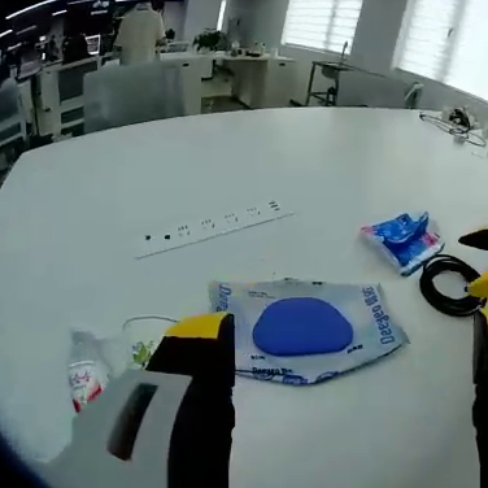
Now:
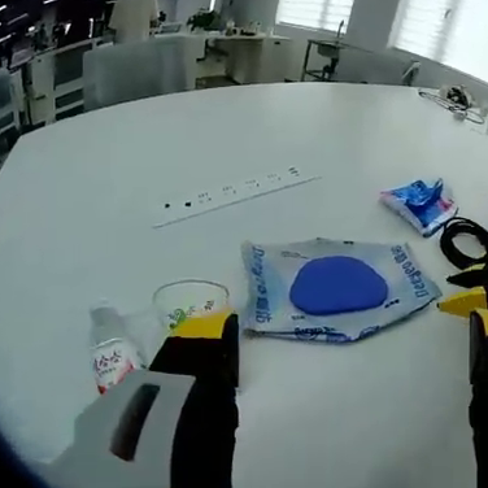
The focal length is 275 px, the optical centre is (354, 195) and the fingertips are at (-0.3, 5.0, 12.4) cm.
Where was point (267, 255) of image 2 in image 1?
[234, 294]
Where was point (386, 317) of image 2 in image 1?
[347, 362]
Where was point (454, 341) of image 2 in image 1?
[421, 389]
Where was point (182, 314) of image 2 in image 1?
[144, 346]
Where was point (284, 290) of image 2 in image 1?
[247, 329]
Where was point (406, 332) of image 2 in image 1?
[369, 378]
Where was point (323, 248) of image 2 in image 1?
[291, 289]
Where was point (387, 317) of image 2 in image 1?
[348, 362]
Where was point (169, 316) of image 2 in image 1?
[133, 347]
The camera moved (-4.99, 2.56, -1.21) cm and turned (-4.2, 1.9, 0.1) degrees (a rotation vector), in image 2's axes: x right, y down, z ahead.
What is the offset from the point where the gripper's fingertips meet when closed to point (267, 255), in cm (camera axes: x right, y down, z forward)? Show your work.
Match in image 1: (234, 294)
Lens distortion: too large to triangulate
Depth by eye: about 29.6 cm
Right of the camera: about -9.8 cm
Down from the camera: about 6.8 cm
From the fingertips = (right, down, depth) - fingertips = (-9.8, 6.8, 29.6) - (-0.3, 5.0, 12.4) = (-9.5, 1.8, 17.2) cm
Between the fingers? no
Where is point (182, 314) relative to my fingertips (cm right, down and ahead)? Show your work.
Match in image 1: (144, 346)
Lens distortion: too large to triangulate
Depth by eye: about 16.9 cm
Right of the camera: about -13.5 cm
Down from the camera: about 9.3 cm
From the fingertips = (right, down, depth) - fingertips = (-13.5, 9.3, 16.9) - (-0.3, 5.0, 12.4) = (-13.2, 4.3, 4.5) cm
Between the fingers? no
